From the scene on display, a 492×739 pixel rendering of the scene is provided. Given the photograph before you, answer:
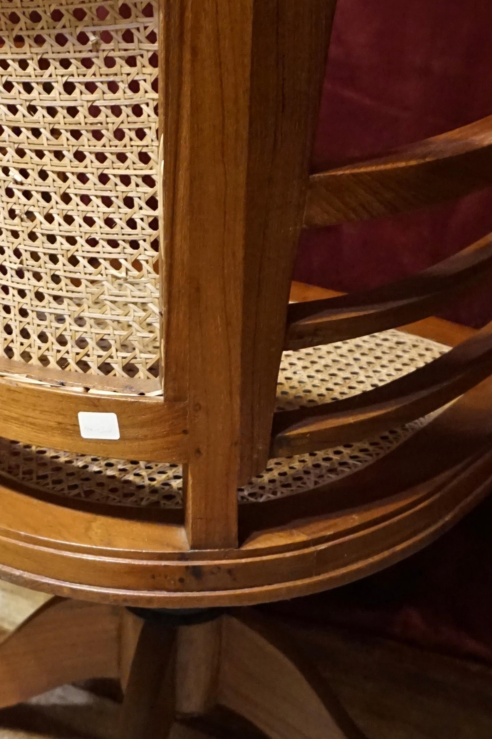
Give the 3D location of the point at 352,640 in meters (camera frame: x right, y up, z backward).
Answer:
(0.13, -0.33, -1.26)

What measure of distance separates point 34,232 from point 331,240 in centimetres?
61

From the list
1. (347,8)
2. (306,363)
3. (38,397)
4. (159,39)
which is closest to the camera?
(159,39)

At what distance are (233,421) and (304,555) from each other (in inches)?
4.2

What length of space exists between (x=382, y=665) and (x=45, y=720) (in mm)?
402

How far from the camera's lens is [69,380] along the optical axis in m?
0.57

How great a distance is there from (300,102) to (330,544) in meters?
0.26

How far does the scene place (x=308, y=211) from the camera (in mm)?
516

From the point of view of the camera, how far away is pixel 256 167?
1.57 feet

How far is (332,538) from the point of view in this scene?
61cm

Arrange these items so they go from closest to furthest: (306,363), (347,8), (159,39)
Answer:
(159,39) → (306,363) → (347,8)

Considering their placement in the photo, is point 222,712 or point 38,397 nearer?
point 38,397

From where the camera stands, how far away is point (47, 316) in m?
0.59

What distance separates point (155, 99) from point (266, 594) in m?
0.29

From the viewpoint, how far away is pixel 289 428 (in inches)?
23.5

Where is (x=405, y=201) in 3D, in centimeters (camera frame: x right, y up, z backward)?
(8, 9, -54)

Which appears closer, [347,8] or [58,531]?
[58,531]

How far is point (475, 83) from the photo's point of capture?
102 cm

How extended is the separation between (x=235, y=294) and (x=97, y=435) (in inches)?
4.7

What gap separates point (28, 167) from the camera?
0.54m

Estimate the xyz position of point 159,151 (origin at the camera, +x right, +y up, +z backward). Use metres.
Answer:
(-0.04, 0.11, -0.51)

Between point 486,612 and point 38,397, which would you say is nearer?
point 38,397

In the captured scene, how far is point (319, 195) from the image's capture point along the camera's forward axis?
0.51 metres
